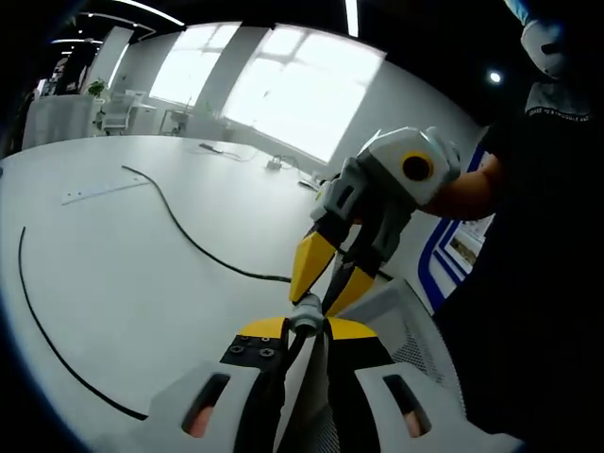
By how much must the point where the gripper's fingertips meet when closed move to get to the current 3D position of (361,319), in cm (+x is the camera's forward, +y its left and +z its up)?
(18.5, -9.1, -9.4)

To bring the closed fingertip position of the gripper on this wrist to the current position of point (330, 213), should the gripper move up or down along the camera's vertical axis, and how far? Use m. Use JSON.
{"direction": "up", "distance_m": 0.070}

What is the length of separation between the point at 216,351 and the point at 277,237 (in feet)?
1.239

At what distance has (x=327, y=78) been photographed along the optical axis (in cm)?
207.9

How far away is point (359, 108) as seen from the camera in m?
2.073

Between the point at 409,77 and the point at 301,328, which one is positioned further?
the point at 409,77

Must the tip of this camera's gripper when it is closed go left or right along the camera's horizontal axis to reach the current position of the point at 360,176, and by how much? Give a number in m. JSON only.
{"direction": "right", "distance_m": 0.047}

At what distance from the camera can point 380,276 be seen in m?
2.518

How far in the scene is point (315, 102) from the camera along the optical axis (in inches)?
87.42

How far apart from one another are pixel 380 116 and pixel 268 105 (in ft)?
4.978

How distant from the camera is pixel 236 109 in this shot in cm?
249.9

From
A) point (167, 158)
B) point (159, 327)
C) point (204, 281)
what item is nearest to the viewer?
point (159, 327)

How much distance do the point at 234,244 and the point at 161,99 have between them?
4.435 meters

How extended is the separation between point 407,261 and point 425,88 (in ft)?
7.587

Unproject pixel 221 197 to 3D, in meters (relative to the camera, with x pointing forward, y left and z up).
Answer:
(0.594, 0.270, 0.098)

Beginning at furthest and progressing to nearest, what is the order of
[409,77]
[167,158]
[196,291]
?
[409,77] > [167,158] > [196,291]

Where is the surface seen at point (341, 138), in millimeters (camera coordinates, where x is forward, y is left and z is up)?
(2245, -433, 1105)

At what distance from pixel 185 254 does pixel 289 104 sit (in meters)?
2.631

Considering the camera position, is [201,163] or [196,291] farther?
[201,163]

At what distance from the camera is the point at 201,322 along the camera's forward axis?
228 millimetres

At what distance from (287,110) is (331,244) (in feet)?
8.946

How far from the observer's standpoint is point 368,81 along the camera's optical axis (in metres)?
1.938

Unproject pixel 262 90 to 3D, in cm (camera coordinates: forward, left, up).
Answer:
(232.5, 61.7, 199.0)

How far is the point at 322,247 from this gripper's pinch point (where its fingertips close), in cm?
5.2

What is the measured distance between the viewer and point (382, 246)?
0.528 feet

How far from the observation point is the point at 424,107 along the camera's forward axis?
183.7cm

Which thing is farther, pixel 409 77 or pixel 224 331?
pixel 409 77
